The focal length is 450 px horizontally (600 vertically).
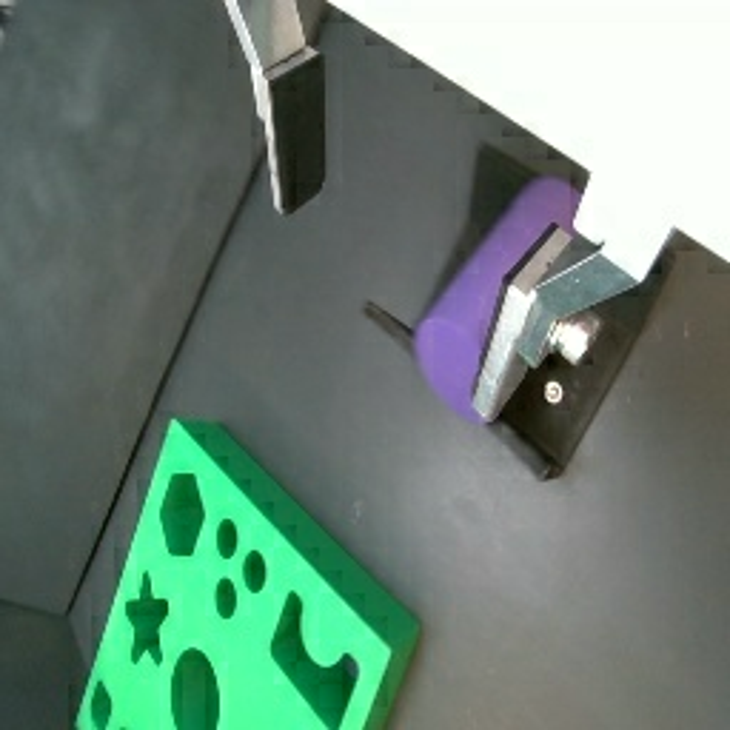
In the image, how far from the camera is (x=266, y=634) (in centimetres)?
30.1

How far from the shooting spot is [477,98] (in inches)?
12.70

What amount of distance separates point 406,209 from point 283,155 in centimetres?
20.1

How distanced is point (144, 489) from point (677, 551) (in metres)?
0.448

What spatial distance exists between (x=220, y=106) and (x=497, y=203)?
25.9 centimetres

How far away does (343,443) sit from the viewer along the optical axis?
1.133ft

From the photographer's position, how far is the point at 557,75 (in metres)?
0.067

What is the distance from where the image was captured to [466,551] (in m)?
0.291

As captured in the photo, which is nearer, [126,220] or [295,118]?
[295,118]

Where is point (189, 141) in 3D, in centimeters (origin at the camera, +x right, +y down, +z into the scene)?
(-15.0, -15.4, 40.1)

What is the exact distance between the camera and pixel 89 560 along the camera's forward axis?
1.601ft

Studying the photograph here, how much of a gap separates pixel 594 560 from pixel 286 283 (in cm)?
27.7

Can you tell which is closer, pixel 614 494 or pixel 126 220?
pixel 614 494

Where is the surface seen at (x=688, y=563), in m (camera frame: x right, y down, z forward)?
(0.175, 0.077, 0.233)

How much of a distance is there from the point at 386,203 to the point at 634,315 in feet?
0.600

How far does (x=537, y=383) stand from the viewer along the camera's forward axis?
274 mm

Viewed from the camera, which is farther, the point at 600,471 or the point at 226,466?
the point at 226,466

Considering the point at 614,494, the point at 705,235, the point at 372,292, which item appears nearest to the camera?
the point at 705,235

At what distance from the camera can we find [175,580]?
0.350 meters

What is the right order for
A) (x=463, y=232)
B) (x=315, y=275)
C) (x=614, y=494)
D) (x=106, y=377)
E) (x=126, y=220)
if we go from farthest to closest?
(x=106, y=377), (x=126, y=220), (x=315, y=275), (x=463, y=232), (x=614, y=494)

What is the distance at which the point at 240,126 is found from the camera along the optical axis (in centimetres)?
40.6

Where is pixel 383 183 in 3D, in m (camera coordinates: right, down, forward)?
(0.021, -0.109, 0.353)

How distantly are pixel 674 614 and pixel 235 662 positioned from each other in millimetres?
271
